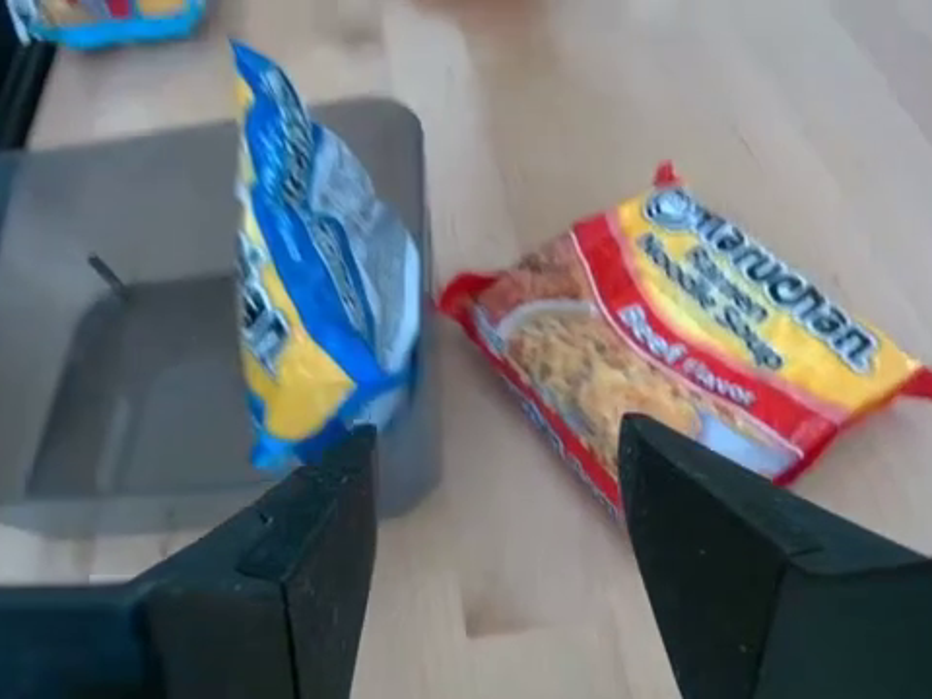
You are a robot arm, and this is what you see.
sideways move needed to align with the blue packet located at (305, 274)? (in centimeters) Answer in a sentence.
The lateral shift required before the jaws line up with the blue packet located at (305, 274) is 4.1 cm left.
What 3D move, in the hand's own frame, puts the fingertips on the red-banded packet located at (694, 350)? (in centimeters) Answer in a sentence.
Measured from the fingertips in the gripper frame, the red-banded packet located at (694, 350) lies 7.9 cm right, 2.0 cm down and 10.5 cm forward.
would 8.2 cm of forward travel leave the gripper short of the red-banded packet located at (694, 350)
yes
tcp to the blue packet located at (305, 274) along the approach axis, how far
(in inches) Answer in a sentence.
The blue packet located at (305, 274) lies ahead of the gripper tips, along the gripper axis, by 2.3 in.
